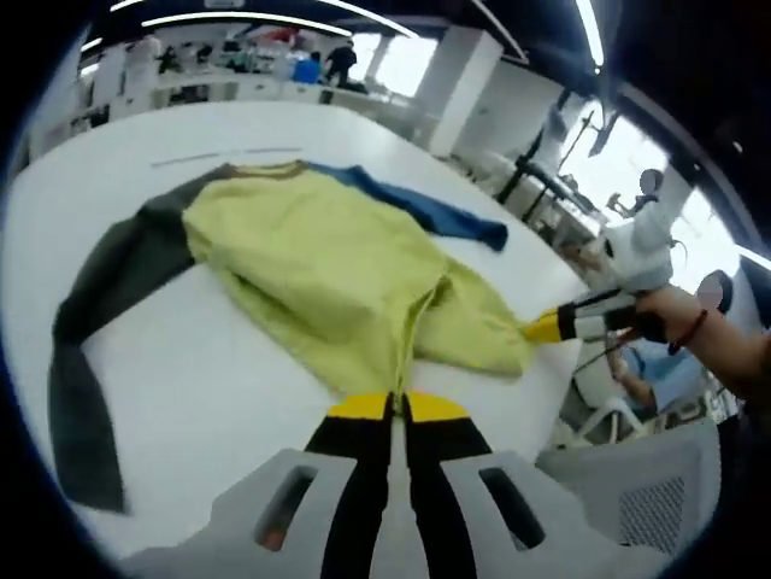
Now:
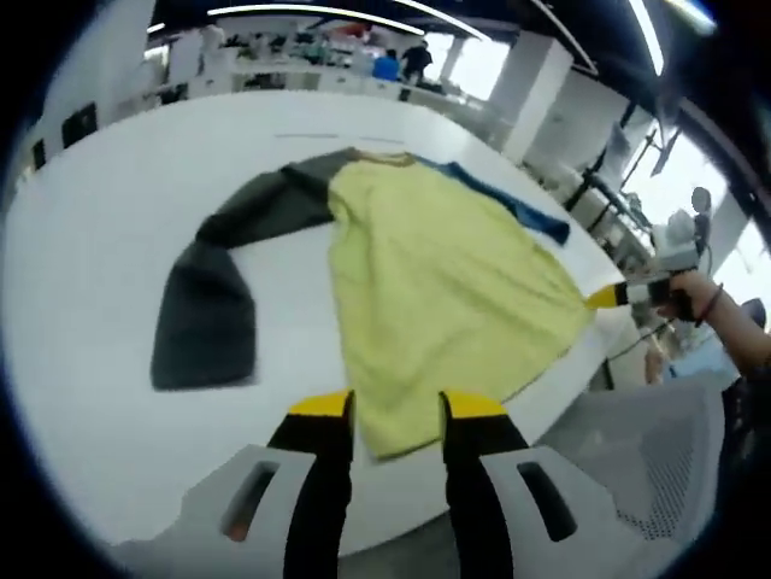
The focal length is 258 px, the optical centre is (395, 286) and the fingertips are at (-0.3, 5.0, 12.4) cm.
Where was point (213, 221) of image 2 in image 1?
[63, 310]
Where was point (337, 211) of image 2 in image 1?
[199, 251]
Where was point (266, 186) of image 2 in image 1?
[115, 243]
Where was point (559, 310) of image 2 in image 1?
[489, 346]
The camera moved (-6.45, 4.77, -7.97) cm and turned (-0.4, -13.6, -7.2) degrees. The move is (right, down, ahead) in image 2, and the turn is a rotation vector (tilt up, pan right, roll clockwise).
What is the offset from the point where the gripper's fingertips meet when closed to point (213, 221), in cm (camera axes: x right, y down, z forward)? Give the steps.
Same point in image 1: (63, 310)
Lens distortion: too large to triangulate
Depth ≈ 19.5 cm
Right of the camera ≈ -17.3 cm
Down from the camera ≈ -6.2 cm
Offset = (right, down, depth) - fingertips = (-17.3, -6.2, 19.5) - (-0.3, 5.0, 12.4) = (-17.0, -11.2, 7.1) cm
Would closing now pinch that exact spot? no
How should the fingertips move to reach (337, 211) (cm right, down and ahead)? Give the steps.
Same point in image 1: (199, 251)
Lens distortion: too large to triangulate
Depth ≈ 27.4 cm
Right of the camera ≈ -6.4 cm
Down from the camera ≈ -8.3 cm
Offset = (right, down, depth) - fingertips = (-6.4, -8.3, 27.4) - (-0.3, 5.0, 12.4) = (-6.1, -13.3, 15.0) cm
Would closing now pinch that exact spot? no
